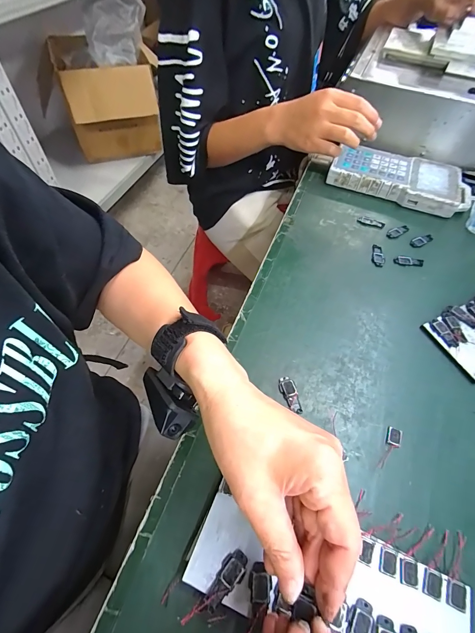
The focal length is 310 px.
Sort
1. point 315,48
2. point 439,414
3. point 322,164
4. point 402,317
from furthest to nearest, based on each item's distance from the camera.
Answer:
point 315,48
point 322,164
point 402,317
point 439,414

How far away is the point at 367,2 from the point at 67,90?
95.6 cm

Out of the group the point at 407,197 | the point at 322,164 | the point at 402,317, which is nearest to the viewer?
the point at 402,317

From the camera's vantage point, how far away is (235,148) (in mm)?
537

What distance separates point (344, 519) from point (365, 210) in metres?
0.45

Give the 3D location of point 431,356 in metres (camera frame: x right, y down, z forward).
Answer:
(0.222, 0.046, 0.352)

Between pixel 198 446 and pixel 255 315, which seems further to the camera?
pixel 255 315

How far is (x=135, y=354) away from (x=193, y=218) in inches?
26.96

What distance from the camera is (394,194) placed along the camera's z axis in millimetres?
491

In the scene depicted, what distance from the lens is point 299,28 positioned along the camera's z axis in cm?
56.5

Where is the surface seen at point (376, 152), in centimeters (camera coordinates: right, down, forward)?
(23.5, -27.6, 52.6)

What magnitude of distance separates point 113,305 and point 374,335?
0.952 ft

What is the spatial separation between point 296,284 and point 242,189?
410 millimetres

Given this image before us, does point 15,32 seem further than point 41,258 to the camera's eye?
Yes

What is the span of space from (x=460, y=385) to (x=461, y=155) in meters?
0.40

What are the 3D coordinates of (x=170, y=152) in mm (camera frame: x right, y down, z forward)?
(-132, -323, 615)

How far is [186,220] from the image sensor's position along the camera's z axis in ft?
4.78

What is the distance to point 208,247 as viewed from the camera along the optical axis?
903 mm

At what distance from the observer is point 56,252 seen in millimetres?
237

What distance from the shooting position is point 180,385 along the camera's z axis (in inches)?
10.10

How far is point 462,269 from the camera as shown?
1.426ft

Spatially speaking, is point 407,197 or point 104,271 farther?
point 407,197

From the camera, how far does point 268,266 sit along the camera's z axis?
1.378ft
